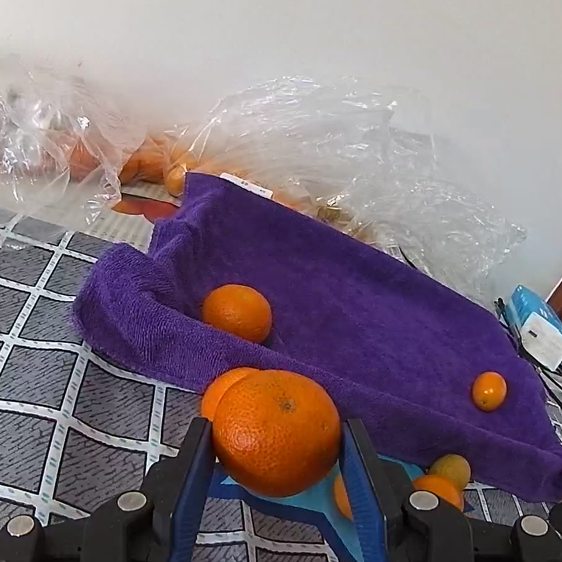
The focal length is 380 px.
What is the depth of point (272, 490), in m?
0.10
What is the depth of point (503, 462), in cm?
21.5
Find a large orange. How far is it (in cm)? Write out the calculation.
Pixel: (277, 425)
Opposite edges: (213, 433), (339, 433)
Size in the image = 339 - 213 = 126 px
Real size ~ 3.7 cm
Distance = focal length * real size / size in the image = 380 * 3.7 / 126 = 11.2 cm
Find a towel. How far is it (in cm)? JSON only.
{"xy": [398, 346], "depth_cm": 30.3}
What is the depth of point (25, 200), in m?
0.22
